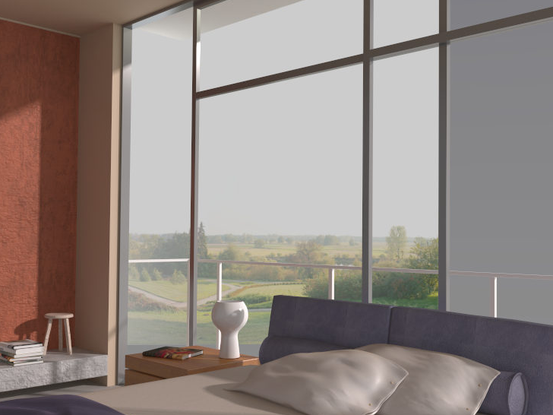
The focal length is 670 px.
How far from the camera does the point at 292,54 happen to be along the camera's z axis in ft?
76.4

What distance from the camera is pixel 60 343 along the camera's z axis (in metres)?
5.94

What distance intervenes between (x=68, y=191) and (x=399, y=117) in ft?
61.3

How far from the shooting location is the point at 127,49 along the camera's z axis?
19.6 ft

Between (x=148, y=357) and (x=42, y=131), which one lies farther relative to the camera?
(x=42, y=131)

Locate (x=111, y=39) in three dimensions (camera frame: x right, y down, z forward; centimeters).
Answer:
(-145, -147, 593)

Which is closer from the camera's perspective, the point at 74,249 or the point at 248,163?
the point at 74,249

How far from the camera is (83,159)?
620 cm

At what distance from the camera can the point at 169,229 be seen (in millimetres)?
22644

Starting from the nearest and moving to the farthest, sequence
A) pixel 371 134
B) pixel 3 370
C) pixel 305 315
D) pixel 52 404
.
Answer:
1. pixel 52 404
2. pixel 305 315
3. pixel 371 134
4. pixel 3 370

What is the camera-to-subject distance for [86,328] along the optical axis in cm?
605

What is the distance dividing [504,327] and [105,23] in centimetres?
445

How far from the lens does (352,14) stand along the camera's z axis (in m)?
23.6

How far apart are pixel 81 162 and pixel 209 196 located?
1659 cm

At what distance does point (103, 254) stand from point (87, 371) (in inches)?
39.5

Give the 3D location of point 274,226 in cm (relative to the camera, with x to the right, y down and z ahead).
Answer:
(-6, 66, 2299)

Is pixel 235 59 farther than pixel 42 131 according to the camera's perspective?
Yes

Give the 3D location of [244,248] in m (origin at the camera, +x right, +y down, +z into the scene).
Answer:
(-1.09, 1.38, 22.85)

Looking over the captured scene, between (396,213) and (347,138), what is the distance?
3.13m

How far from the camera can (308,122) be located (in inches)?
915

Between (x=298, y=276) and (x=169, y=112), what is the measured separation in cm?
706

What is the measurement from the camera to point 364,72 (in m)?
4.06

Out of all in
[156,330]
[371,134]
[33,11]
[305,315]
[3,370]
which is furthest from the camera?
[156,330]
